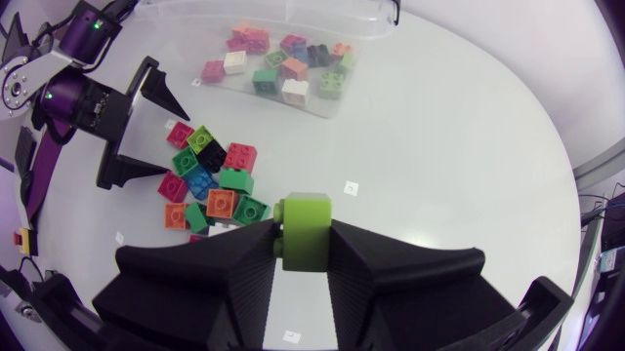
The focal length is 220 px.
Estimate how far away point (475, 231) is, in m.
0.233
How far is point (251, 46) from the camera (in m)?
0.193
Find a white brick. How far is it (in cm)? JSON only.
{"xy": [296, 92], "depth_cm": 25.5}
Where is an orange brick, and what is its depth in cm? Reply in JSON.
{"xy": [222, 198], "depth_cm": 23.6}
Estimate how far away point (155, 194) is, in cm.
26.0
